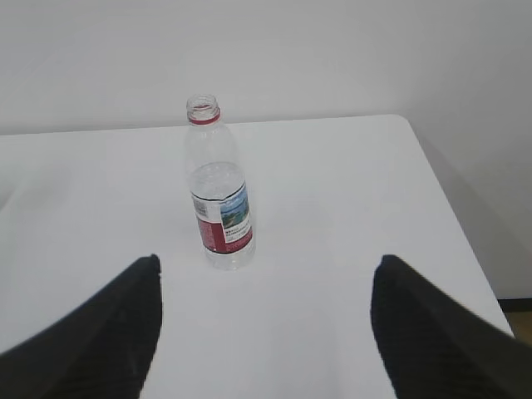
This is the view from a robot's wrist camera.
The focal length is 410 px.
**Question:** Fingertips to the bottle, what's the distance? Measure in cm.
**Answer:** 29.3

